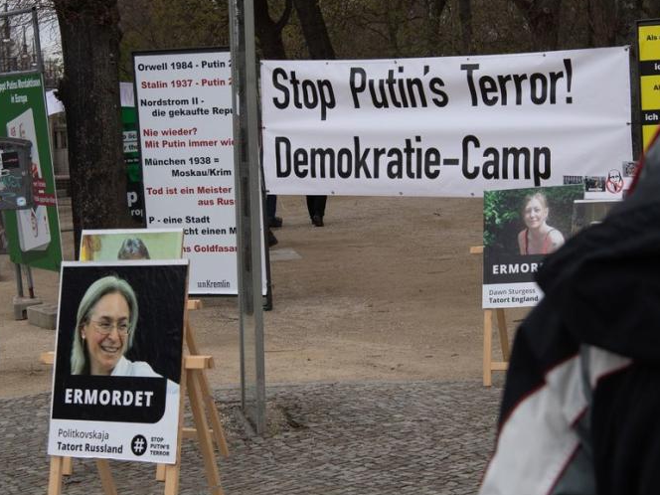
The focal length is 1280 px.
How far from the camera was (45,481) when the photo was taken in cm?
697

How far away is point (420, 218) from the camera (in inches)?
898

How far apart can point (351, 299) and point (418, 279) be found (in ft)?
5.29

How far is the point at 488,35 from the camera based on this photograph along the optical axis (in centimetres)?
3781

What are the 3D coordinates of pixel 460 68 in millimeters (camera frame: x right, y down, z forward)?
(1045, -1437, 10203)

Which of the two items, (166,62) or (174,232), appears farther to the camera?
(166,62)

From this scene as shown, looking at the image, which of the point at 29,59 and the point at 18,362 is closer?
the point at 18,362

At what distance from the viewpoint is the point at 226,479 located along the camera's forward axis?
6687 mm

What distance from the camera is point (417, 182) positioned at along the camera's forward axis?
409 inches

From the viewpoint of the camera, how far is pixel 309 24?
22938 mm

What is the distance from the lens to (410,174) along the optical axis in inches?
410

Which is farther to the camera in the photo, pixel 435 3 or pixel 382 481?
pixel 435 3

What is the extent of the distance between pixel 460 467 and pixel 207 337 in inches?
199

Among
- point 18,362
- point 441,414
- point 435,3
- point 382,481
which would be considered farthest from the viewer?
point 435,3

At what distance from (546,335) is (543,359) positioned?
30 millimetres

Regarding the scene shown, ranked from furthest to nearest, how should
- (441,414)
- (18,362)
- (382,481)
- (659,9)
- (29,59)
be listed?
(29,59) > (659,9) > (18,362) > (441,414) > (382,481)

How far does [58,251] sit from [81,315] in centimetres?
700

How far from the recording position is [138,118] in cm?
1119

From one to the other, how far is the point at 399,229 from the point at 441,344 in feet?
34.0

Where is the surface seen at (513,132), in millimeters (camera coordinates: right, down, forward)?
(1452, -910, 10076)

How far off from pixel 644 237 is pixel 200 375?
4.73 metres

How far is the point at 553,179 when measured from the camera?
9971mm

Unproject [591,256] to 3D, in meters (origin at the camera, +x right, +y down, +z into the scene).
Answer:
(0.29, 0.01, 1.42)
